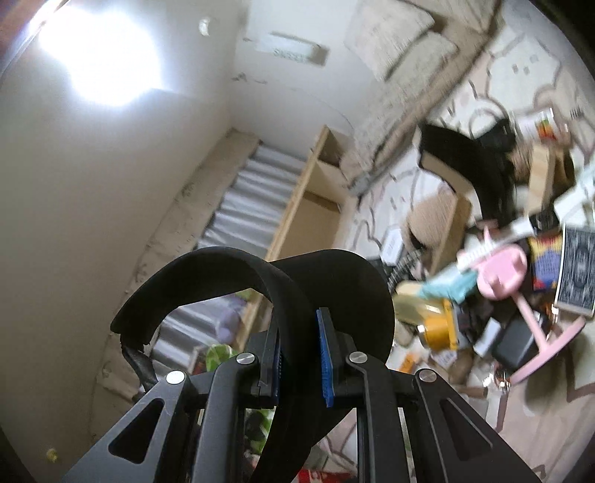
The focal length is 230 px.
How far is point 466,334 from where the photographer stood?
0.702 ft

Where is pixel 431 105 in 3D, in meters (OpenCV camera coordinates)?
(0.435, -0.496, 0.543)

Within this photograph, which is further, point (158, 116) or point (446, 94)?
point (158, 116)

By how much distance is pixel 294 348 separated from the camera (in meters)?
0.093

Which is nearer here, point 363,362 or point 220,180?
point 363,362

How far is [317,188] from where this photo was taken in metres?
1.273

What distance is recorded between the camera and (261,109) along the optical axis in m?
1.232

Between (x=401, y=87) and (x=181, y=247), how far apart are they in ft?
3.990

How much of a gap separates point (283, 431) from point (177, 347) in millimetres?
1060

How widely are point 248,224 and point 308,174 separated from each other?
428 mm

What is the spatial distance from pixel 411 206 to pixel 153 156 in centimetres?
111.0

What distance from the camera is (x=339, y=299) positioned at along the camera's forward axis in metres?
0.156

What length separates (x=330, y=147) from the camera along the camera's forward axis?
135.6 cm

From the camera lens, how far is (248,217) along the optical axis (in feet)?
4.094

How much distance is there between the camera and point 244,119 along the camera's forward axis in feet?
4.392

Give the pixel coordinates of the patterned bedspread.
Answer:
(479, 96)

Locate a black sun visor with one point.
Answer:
(298, 290)

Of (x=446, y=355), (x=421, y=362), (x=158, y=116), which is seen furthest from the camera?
(x=158, y=116)

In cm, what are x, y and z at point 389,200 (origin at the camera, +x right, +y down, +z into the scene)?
(31.4, -19.4, 74.0)

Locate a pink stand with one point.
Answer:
(503,272)
